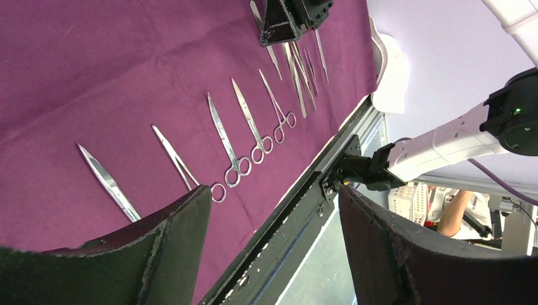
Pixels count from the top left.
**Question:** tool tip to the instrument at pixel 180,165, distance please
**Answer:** Around 207 mm

